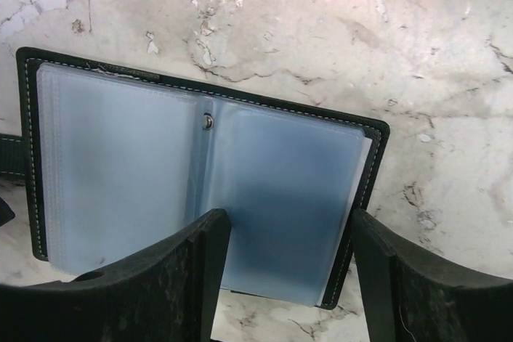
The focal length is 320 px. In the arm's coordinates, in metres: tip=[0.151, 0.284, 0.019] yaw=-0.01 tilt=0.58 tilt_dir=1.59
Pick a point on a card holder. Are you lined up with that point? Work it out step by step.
Card holder: at (155, 148)
Spot straight below the gripper: (288, 215)
Offset right in the image ≈ -0.058 m
Offset up in the image ≈ 0.032 m
Image right, in the arm's axes = (cos(yaw), sin(yaw)) = (cos(-0.01), sin(-0.01)) = (1.000, -0.010)
Image up, in the arm's axes = (-sin(yaw), cos(yaw)) = (0.010, 1.000)
Move = offset right × image right + offset up × image up = -0.058 × (1.000, -0.010) + 0.032 × (0.010, 1.000) = (-0.058, 0.033) m
Target = tip + move = (0.151, 0.284) + (-0.058, 0.033) = (0.093, 0.317) m
Length of the move = √((-0.058)² + 0.033²) = 0.067 m
Lined up (within 0.02 m)? 0.067 ≥ 0.02, so no
